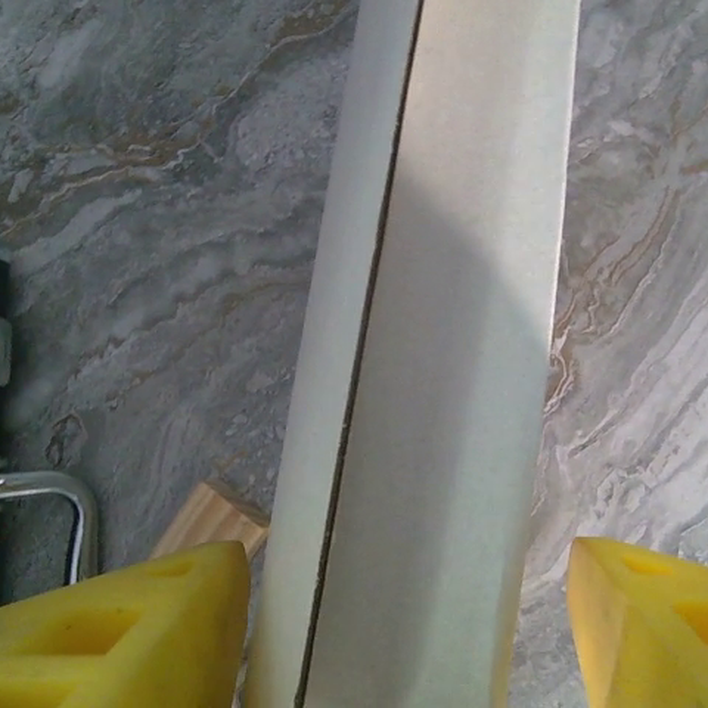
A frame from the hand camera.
How far ahead of your fingertips is the wooden block @ [214, 515], counting only the way the gripper faces? (in meters) Reply in plain English.
Answer: The remaining forward travel before the fingers are even with the wooden block @ [214, 515] is 0.090 metres.
If the gripper were to line up with the wooden block @ [214, 515], would it shift left or right? Reply in plain English.
Answer: In this image, the wooden block @ [214, 515] sits on the gripper's left.
